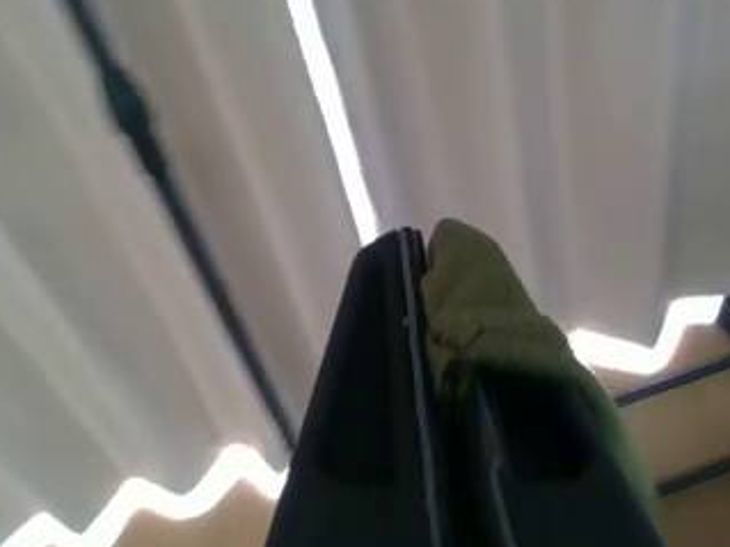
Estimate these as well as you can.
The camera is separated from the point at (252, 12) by 29.5 inches.
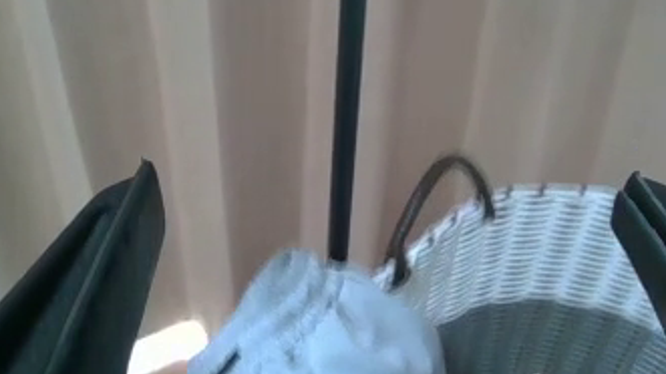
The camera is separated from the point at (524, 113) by 29.9 inches.
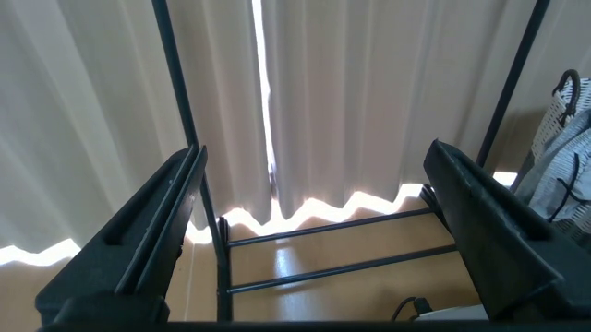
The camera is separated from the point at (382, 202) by 43.0 inches.
